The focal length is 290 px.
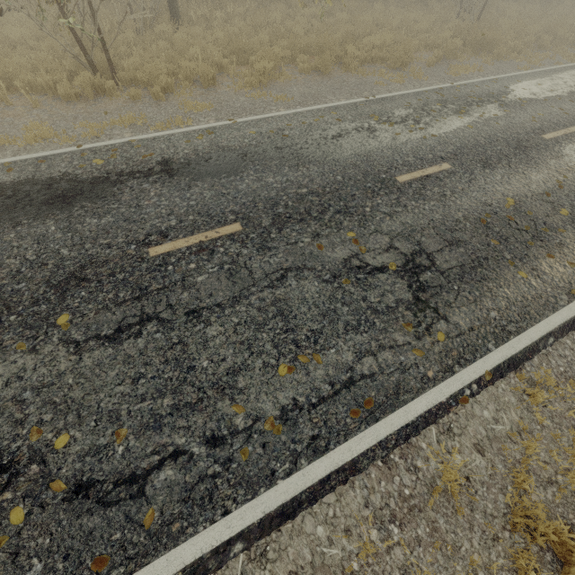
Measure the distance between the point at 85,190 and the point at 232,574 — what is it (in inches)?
236

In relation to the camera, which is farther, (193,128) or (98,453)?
(193,128)

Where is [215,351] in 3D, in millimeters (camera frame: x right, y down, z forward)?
(-920, 817, 3656)

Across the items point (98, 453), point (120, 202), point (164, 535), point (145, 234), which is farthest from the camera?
point (120, 202)

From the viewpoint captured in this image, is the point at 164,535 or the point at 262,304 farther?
the point at 262,304

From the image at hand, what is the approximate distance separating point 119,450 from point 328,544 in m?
2.33

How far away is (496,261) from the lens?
194 inches

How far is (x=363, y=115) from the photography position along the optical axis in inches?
302

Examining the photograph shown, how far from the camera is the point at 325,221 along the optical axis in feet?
16.8

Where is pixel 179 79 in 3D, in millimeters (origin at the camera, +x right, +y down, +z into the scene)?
(-3221, -6189, 8555)

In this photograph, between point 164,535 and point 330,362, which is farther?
point 330,362

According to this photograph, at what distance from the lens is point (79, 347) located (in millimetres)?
3539

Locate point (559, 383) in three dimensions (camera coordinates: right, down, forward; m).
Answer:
(3.77, 1.33, 3.99)

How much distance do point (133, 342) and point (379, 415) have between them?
316 centimetres

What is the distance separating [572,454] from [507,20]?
2012cm

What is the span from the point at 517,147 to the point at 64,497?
34.5 feet

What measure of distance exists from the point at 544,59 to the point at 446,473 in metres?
17.0

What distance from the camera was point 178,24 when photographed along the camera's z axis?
10.7 meters

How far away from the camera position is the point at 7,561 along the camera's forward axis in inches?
98.7

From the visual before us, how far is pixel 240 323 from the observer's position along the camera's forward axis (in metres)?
3.89

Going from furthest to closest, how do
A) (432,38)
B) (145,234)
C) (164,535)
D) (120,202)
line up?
(432,38) → (120,202) → (145,234) → (164,535)

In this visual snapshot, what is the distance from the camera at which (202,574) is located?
2.63 m

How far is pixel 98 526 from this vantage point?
8.80 ft
